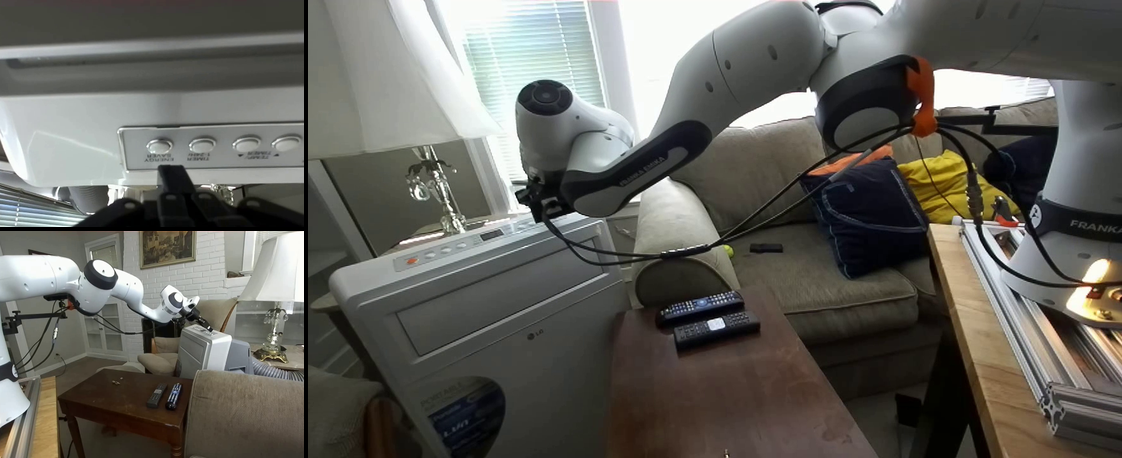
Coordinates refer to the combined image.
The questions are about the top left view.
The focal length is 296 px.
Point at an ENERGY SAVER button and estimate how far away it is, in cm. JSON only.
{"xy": [159, 147], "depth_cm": 18.2}
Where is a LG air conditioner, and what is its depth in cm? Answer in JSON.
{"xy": [69, 134], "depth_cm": 17.8}
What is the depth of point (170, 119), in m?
0.164
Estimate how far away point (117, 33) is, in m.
0.136
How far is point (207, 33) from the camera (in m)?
0.132
